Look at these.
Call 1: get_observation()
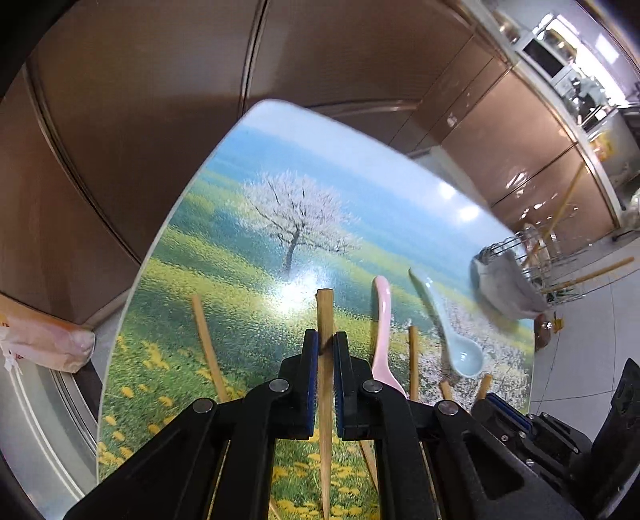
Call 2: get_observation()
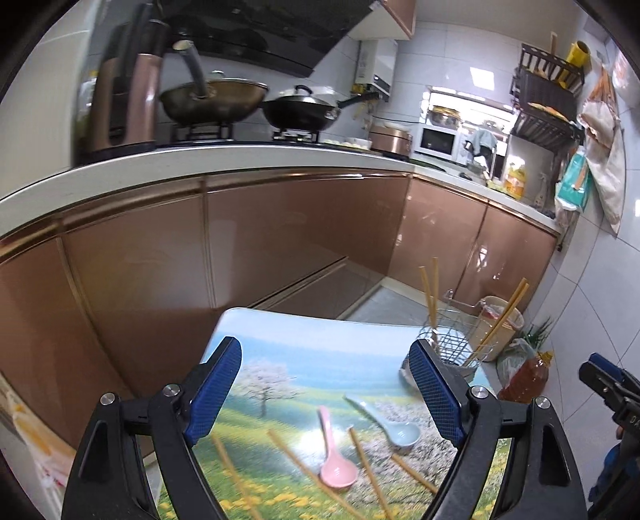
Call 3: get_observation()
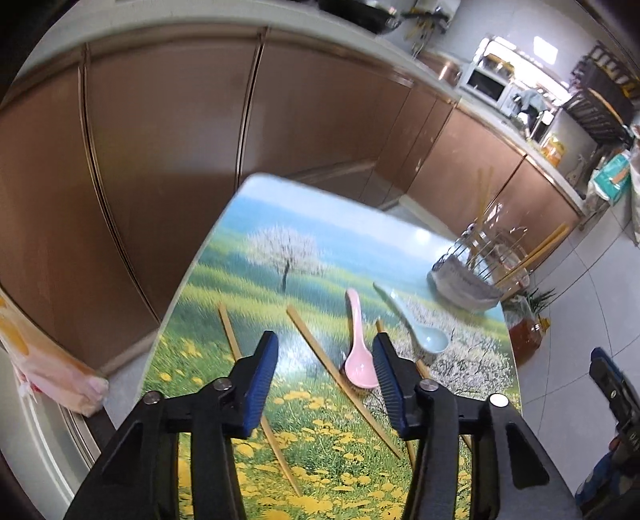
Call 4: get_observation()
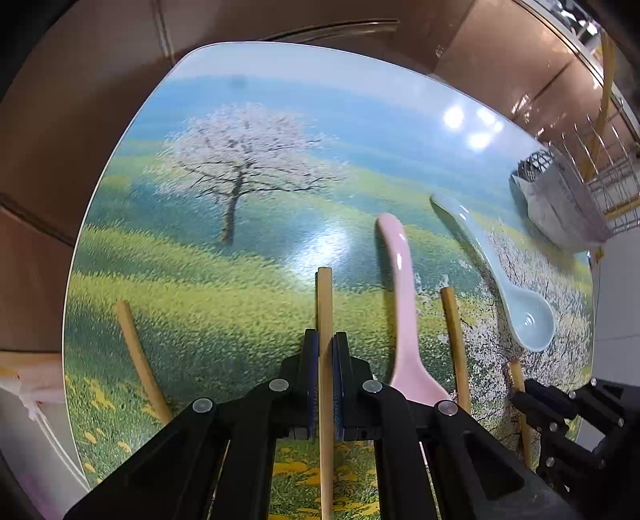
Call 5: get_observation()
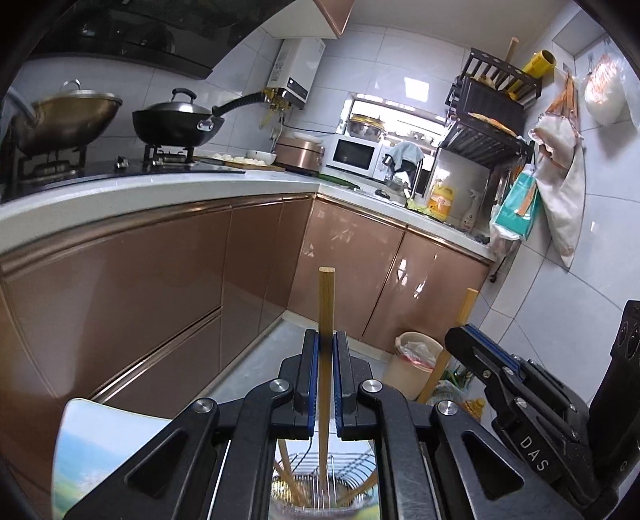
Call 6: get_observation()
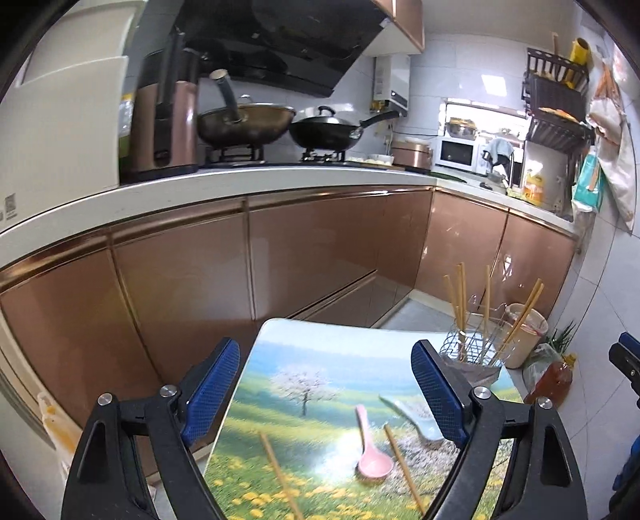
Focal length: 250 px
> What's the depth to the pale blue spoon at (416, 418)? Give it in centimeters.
34.8 cm
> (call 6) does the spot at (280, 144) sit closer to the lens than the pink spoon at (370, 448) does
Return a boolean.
false
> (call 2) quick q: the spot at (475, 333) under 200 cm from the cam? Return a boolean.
true
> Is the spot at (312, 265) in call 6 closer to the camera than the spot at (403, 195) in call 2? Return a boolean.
true
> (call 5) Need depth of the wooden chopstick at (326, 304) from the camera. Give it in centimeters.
11.3 cm
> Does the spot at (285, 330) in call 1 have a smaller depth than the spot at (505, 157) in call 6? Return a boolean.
true
